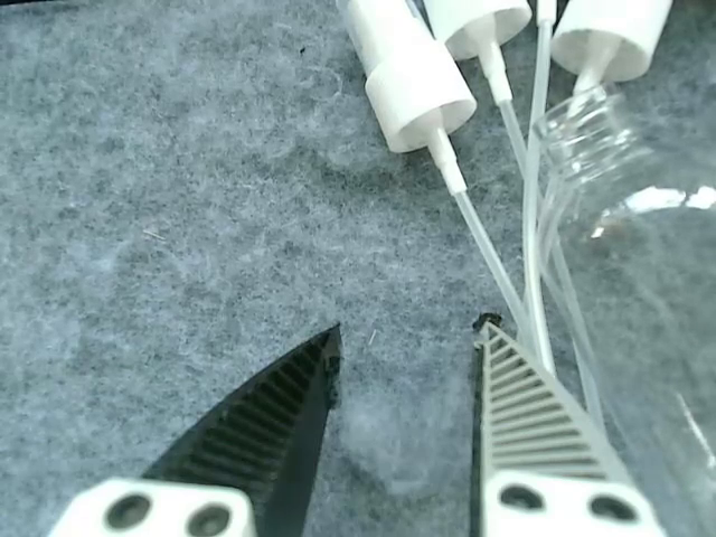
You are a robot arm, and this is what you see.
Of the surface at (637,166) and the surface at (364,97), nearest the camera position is the surface at (637,166).
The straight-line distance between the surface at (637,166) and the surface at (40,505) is 178 mm.
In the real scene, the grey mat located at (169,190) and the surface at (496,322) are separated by 95 mm, point to point.
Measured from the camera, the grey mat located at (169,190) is 140 mm away.
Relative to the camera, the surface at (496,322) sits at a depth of 129 mm.
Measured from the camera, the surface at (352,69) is 136 mm away.
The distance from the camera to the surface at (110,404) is 140 mm.
